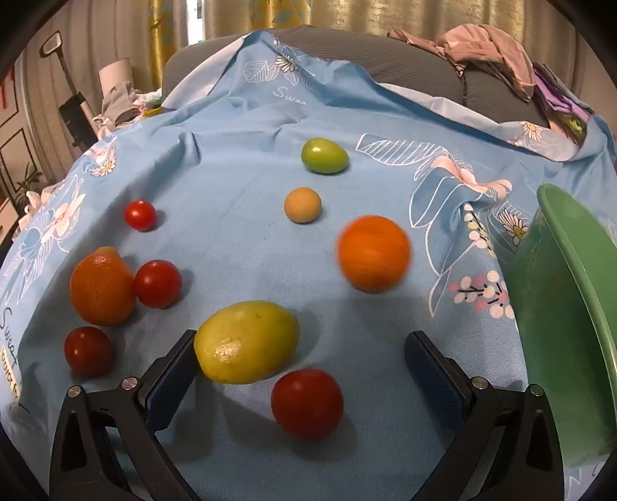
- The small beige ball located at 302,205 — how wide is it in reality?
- 1.0 inches or so.
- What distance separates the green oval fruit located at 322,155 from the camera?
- Estimated at 7.7 inches.
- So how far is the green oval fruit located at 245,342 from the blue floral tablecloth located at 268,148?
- Close to 8.1 inches.
